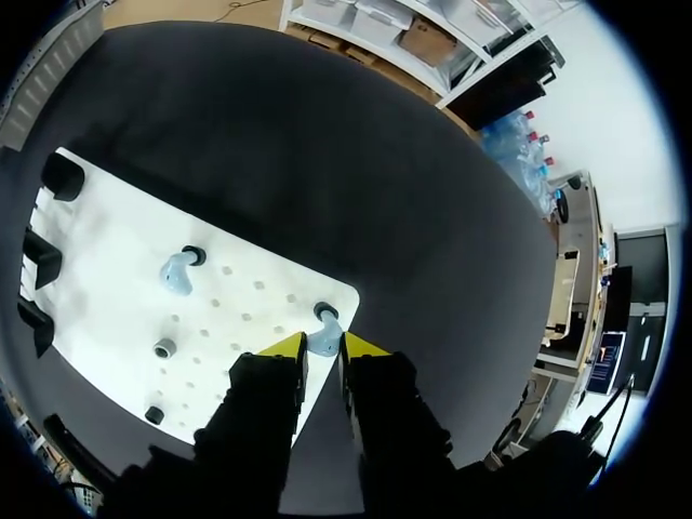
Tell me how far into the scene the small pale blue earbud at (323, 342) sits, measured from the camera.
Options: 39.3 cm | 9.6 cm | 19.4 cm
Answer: 9.6 cm
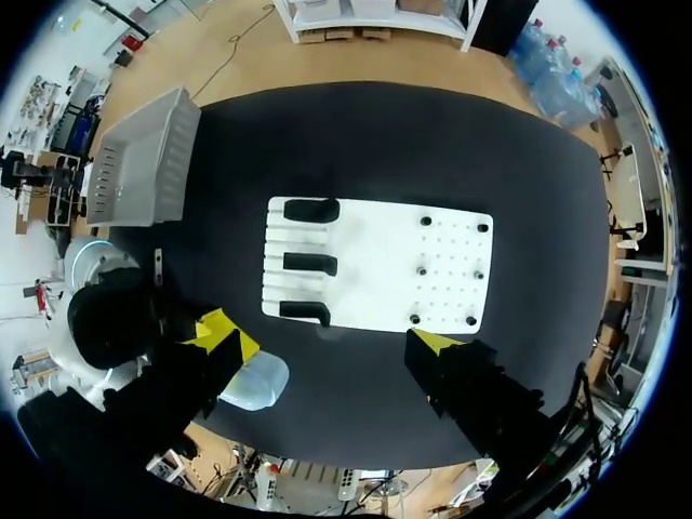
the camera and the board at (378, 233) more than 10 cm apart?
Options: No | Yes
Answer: Yes
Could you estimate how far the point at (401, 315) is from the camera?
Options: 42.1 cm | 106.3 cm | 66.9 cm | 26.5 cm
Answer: 26.5 cm
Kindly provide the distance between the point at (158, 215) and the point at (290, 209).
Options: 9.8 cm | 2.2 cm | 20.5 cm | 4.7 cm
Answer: 20.5 cm
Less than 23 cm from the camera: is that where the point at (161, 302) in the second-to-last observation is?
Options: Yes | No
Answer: Yes
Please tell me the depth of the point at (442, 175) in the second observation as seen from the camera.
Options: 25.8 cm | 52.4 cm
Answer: 25.8 cm
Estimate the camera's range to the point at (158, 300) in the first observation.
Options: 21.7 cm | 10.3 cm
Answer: 10.3 cm
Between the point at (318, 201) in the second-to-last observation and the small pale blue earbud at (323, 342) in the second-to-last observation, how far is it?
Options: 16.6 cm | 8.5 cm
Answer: 8.5 cm
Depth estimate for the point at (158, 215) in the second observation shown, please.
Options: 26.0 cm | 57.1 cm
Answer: 26.0 cm
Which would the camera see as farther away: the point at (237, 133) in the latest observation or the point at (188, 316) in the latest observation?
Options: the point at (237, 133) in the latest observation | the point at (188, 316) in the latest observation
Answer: the point at (237, 133) in the latest observation
